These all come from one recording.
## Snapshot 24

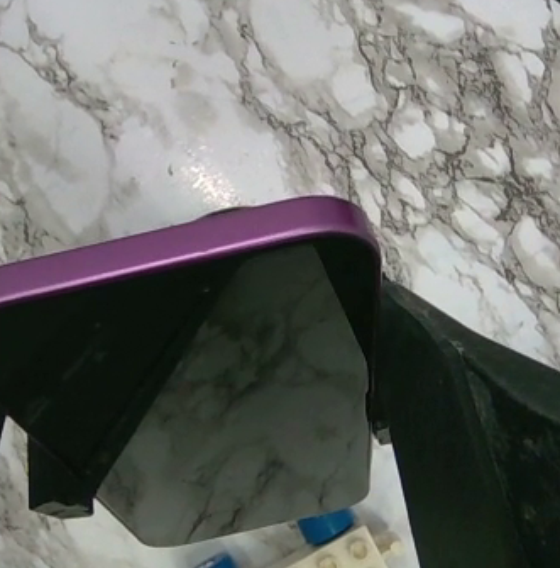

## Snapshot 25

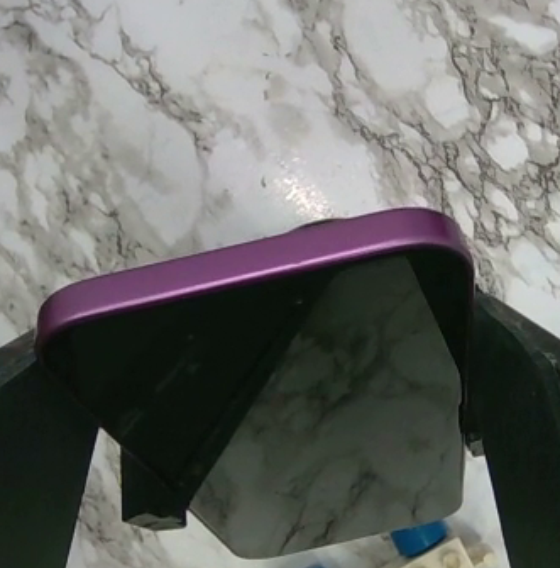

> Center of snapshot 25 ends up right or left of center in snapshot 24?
Left
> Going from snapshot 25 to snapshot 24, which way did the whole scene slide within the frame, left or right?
Left
